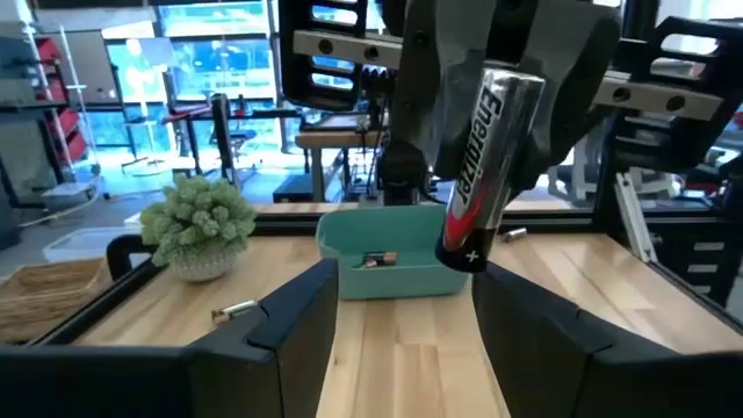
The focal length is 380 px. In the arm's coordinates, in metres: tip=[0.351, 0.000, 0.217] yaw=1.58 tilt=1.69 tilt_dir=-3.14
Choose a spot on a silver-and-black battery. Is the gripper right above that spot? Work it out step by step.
Silver-and-black battery: pixel (509, 92)
Going straight down, the gripper lands: below the image
Offset right in the image: about 0.020 m
Offset up in the image: about -0.022 m, after correcting for the viewing angle (in raw pixels, the point is above the landing spot)
Image right, in the arm's axes = (cos(yaw), sin(yaw)) = (cos(1.58), sin(1.58)) = (-0.009, 1.000)
Image up, in the arm's axes = (-sin(yaw), cos(yaw)) = (-1.000, -0.009)
Move = offset right * image right + offset up * image up = 0.020 * (-0.009, 1.000) + (-0.022) * (-1.000, -0.009) = (0.022, 0.020) m
New position = tip + move = (0.351, 0.000) + (0.022, 0.020) = (0.373, 0.020) m
Length of the move = sqrt(0.022^2 + 0.020^2) = 0.030 m
Lined up (within 0.02 m)? 0.030 >= 0.02, so no
